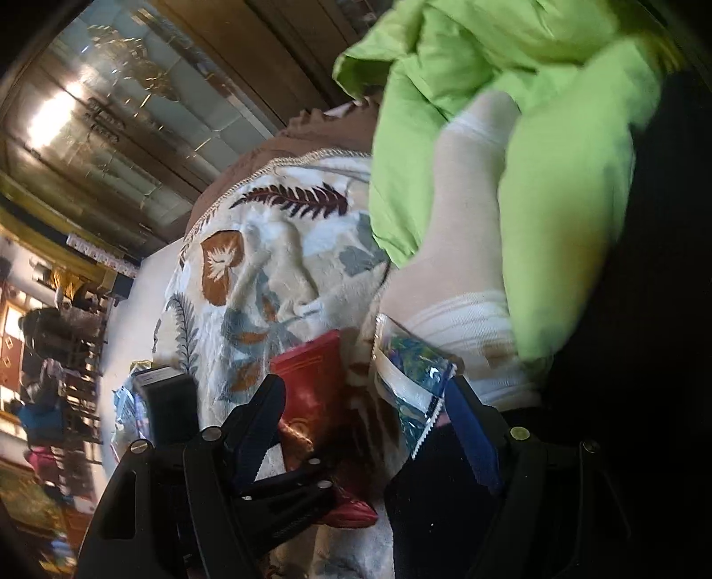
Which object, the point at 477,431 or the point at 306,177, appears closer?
the point at 477,431

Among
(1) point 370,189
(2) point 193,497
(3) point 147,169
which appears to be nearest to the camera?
(2) point 193,497

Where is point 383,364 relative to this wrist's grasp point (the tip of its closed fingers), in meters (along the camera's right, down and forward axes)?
(0.013, 0.004, 0.055)

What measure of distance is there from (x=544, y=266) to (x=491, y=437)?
0.263 ft

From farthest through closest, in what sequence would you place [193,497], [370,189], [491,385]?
[370,189] > [491,385] > [193,497]

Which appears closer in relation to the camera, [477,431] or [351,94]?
[477,431]

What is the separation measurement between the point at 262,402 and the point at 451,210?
15.2 centimetres

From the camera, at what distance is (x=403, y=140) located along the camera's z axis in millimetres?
208

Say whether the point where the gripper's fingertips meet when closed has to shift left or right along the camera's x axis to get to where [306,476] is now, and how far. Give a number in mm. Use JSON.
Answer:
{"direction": "left", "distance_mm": 37}

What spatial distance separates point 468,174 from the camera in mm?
151

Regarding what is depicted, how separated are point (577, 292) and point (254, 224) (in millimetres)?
372

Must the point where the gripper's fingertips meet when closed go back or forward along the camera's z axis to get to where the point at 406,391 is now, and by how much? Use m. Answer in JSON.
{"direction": "forward", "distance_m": 0.030}

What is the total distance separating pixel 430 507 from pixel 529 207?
0.165m

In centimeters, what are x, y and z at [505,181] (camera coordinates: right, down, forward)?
(8.5, -7.4, 13.6)

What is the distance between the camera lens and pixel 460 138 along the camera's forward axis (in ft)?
0.481

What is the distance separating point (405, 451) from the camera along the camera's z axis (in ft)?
0.625

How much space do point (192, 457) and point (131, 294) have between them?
9.153 feet

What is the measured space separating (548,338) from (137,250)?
112.02 inches

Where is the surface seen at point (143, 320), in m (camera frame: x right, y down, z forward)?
(-1.579, 0.102, 1.505)

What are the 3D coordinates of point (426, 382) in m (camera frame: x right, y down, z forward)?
(0.036, 0.043, 0.149)

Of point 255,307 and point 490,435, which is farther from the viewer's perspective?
point 255,307

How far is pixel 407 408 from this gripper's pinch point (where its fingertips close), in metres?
0.047

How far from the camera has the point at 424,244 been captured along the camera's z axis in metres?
0.189

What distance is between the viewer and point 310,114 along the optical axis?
1.204ft

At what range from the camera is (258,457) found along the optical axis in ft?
0.263

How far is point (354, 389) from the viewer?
21.8 centimetres

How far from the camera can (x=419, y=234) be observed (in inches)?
8.75
